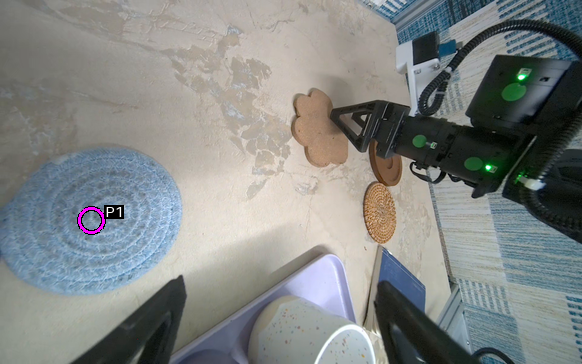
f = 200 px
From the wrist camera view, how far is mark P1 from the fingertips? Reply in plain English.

Something like 15.6 cm.

